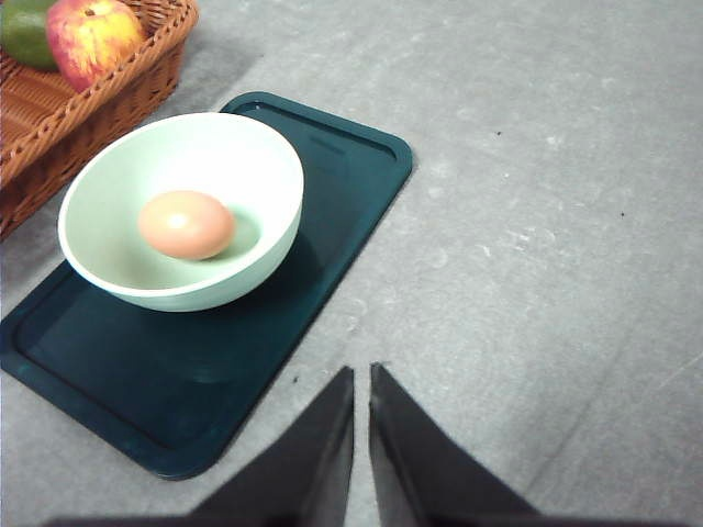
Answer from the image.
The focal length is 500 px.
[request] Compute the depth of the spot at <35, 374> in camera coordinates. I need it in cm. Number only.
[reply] 27.9
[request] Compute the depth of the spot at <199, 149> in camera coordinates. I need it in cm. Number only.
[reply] 31.8
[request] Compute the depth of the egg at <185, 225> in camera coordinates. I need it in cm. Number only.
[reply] 28.1
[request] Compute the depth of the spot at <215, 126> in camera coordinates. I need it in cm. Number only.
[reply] 31.1
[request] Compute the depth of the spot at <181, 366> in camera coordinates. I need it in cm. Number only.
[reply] 28.2
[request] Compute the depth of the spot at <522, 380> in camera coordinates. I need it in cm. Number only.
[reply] 27.2
